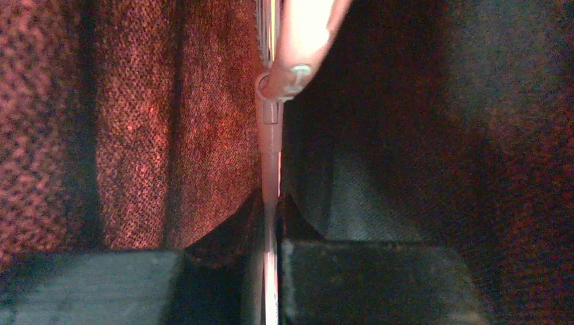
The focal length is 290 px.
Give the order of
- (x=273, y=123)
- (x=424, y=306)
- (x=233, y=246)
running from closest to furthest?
1. (x=424, y=306)
2. (x=233, y=246)
3. (x=273, y=123)

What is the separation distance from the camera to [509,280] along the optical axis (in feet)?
0.304

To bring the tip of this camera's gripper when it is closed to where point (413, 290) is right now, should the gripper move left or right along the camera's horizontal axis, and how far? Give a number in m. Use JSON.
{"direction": "right", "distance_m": 0.020}

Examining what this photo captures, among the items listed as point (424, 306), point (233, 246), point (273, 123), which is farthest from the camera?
point (273, 123)

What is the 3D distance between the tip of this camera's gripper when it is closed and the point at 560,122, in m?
0.112

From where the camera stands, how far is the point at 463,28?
0.096 metres

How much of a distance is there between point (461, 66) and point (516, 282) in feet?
0.238

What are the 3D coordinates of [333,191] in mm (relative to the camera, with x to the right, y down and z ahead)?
(26, 17, 155)

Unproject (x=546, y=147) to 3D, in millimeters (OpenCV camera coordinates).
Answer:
(75, -4, 82)

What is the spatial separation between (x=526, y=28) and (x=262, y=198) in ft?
0.342

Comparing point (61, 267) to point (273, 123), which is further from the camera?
point (273, 123)

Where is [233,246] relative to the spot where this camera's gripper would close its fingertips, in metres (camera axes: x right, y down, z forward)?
(-0.008, 0.005, -0.072)

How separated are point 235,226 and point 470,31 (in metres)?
0.100

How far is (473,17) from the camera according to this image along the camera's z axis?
9.3 cm

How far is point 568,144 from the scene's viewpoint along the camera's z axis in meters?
0.078

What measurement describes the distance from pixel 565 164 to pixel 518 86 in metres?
0.025

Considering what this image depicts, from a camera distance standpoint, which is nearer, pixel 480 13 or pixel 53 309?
pixel 53 309

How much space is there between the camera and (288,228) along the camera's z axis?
3.65 inches

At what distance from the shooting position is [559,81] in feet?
0.254

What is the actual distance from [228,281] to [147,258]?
19 mm

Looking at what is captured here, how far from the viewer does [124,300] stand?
0.031m

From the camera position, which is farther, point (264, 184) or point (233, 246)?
point (264, 184)

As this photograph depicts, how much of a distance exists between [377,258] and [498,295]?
3.62 inches

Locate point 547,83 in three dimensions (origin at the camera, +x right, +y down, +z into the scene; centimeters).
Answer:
(7.3, -2.1, 8.0)

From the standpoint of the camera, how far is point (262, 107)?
0.322 feet

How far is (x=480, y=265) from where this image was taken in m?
0.099
